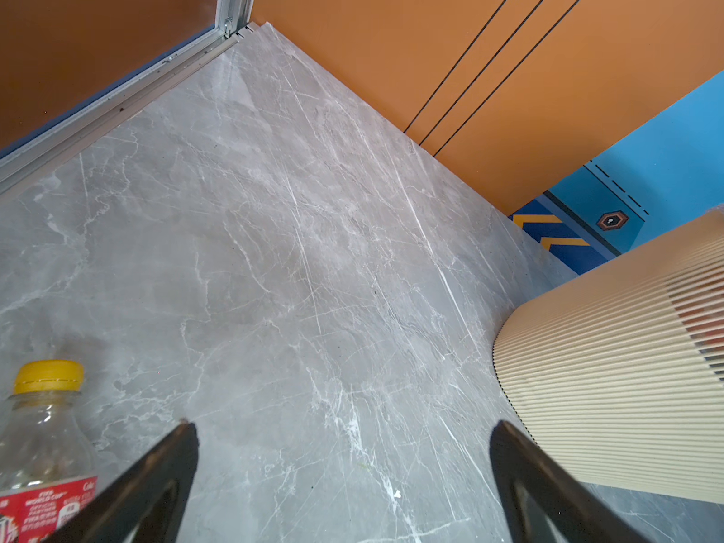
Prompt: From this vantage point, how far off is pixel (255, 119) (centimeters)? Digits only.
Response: 39

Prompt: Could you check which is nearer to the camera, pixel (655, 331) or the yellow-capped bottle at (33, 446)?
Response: yellow-capped bottle at (33, 446)

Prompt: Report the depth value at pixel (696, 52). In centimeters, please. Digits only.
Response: 41

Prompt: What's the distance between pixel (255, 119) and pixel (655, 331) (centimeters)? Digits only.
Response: 48

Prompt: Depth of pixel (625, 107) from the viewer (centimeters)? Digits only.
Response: 47

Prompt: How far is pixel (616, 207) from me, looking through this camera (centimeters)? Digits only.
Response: 59

